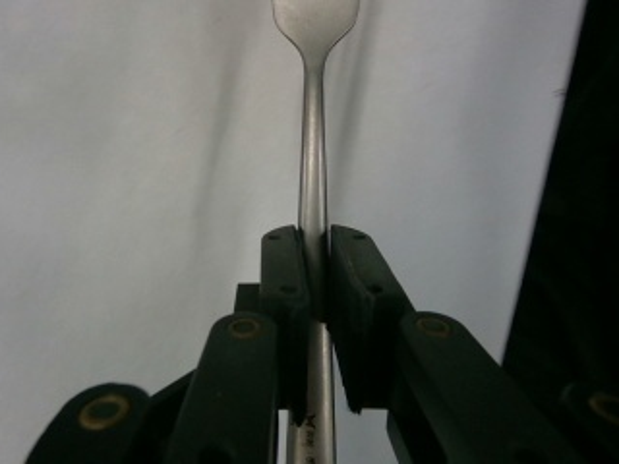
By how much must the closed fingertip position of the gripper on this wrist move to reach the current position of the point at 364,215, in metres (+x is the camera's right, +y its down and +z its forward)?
(0.020, -0.014, 0.050)

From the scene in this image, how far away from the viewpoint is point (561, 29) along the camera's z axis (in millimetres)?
172

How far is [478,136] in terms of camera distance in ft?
0.554

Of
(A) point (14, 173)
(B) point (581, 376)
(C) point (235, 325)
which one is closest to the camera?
(C) point (235, 325)

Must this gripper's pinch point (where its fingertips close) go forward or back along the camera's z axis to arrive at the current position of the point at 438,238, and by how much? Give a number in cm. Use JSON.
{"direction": "forward", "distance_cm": 5.4}

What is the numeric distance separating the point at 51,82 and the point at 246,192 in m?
0.084

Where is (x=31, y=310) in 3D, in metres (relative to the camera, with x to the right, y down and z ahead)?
(-0.105, 0.030, 0.150)

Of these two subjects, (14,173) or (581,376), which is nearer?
(14,173)

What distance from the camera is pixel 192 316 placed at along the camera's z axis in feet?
0.514

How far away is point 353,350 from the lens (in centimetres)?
7.5

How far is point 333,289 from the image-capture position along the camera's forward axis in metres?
0.087

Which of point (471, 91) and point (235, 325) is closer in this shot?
point (235, 325)

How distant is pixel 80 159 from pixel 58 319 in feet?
0.201

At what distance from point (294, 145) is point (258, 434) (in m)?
0.125

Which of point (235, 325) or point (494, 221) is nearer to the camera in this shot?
point (235, 325)

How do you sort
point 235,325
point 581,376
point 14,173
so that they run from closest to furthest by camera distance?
1. point 235,325
2. point 14,173
3. point 581,376

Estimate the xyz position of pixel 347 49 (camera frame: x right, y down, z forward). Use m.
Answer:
(0.014, -0.070, 0.163)

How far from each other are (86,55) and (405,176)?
0.426 ft

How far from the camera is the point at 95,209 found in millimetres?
152

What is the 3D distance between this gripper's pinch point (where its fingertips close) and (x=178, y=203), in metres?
0.068

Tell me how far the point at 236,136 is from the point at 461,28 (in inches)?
3.83

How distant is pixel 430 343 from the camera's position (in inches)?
2.56

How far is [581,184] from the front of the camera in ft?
0.746

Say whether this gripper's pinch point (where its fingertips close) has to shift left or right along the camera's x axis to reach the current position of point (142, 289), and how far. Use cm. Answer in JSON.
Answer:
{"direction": "left", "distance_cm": 6.4}

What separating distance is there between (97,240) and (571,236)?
0.228 m

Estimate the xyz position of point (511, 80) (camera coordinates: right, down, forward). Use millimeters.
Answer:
(79, -60, 170)

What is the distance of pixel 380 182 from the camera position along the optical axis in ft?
0.540
